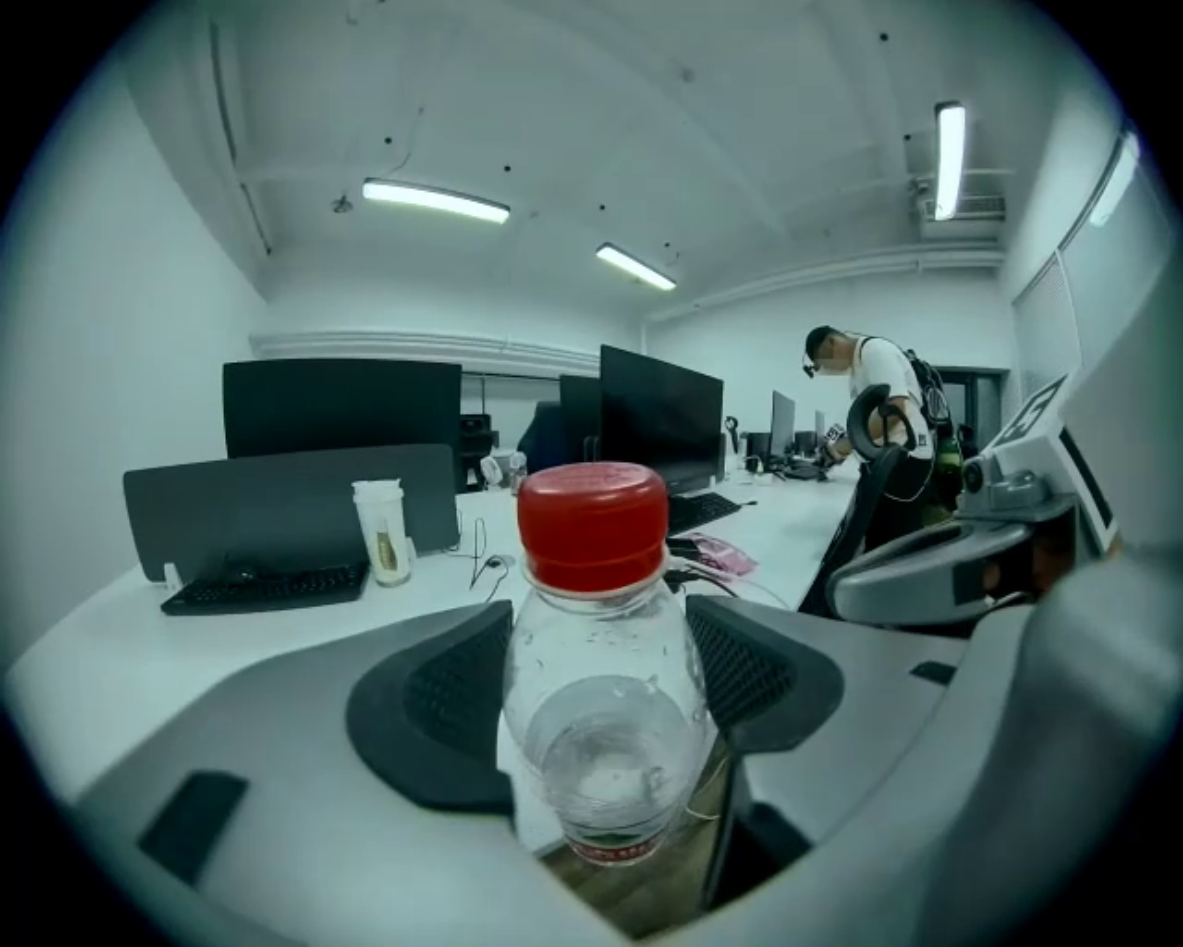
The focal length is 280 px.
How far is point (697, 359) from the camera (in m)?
3.84
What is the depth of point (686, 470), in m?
0.90
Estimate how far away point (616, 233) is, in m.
2.74
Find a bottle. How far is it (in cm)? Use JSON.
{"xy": [605, 705], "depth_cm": 6.1}
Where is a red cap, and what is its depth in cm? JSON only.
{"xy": [588, 520], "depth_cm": 6.1}
